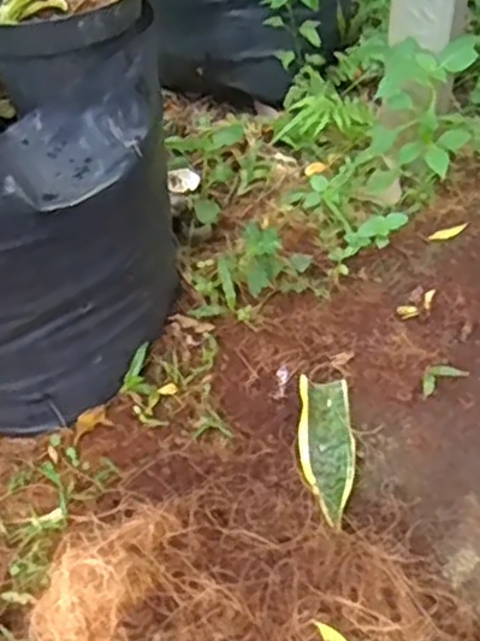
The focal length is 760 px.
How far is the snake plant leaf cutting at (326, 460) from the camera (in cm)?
68.9
